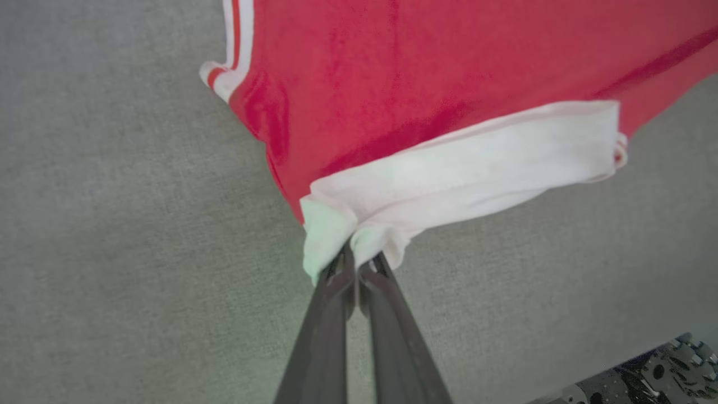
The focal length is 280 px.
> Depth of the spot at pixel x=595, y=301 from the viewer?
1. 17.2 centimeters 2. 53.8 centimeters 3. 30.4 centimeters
1.
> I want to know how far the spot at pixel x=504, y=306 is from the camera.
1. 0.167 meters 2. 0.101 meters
1.
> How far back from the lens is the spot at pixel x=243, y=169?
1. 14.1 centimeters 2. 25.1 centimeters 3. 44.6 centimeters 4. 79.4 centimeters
1.
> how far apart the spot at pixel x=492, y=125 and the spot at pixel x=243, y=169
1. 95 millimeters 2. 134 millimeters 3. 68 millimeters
2.
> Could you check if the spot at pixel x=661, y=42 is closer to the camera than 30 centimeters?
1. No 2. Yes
2.
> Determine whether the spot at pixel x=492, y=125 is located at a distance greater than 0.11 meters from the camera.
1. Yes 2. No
1.
